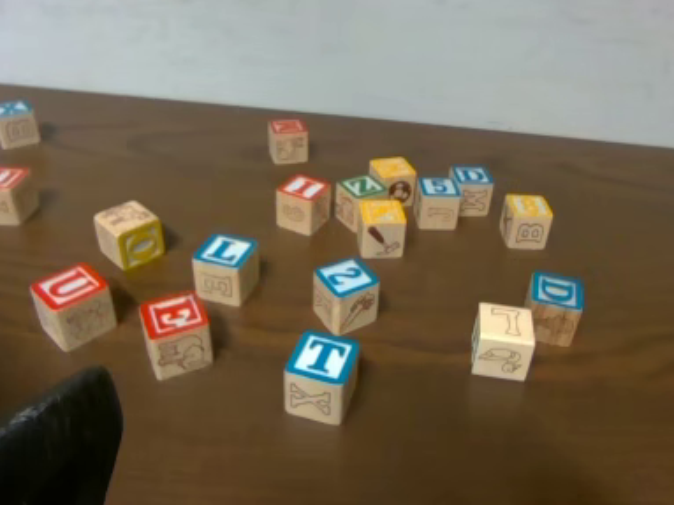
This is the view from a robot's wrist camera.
Question: If the red-lettered block near <69, 294> stays put and the cube near <321, 373> is nudged sideways toward it, is the cube near <321, 373> nudged left or right?
Answer: left

Question: To move the red-lettered block near <69, 294> onto the spot of the cube near <321, 373> by the shortest path, which way does it go in the image, right or left?
Answer: right

